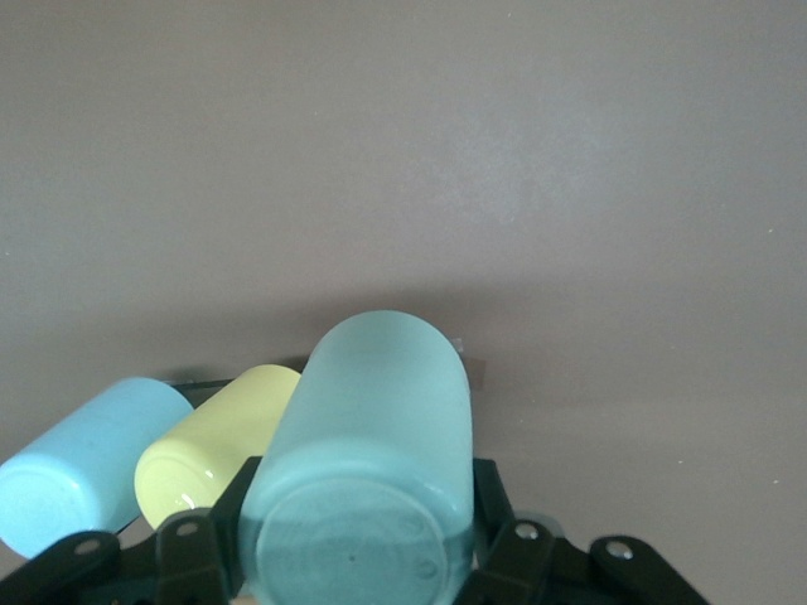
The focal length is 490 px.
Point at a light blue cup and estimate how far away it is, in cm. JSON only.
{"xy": [68, 484], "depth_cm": 22.3}
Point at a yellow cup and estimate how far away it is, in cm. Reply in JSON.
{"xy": [185, 469], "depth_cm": 21.6}
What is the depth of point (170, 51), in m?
0.347
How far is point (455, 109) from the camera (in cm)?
33.6
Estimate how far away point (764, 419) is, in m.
0.348
